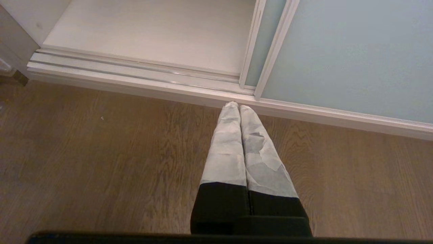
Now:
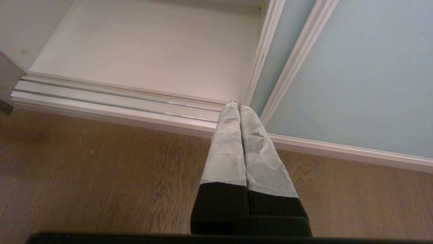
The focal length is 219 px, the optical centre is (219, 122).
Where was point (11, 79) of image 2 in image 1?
[27, 51]
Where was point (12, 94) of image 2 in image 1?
[28, 64]
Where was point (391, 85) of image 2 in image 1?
[373, 36]
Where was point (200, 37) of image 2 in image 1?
[202, 15]
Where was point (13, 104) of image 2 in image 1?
[28, 75]
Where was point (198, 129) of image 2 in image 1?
[200, 96]
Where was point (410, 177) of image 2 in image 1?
[398, 142]
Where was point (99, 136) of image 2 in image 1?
[109, 104]
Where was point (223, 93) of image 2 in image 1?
[223, 64]
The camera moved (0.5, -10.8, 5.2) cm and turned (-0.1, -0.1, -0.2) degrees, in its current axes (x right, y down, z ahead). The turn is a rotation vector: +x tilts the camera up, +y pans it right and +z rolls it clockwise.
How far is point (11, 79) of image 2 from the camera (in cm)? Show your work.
In image 1: (27, 51)
Lens distortion: too large to triangulate
Estimated depth ≈ 65.6 cm
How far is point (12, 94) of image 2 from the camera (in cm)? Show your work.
In image 1: (28, 64)
Lens distortion: too large to triangulate
Estimated depth ≈ 66.0 cm
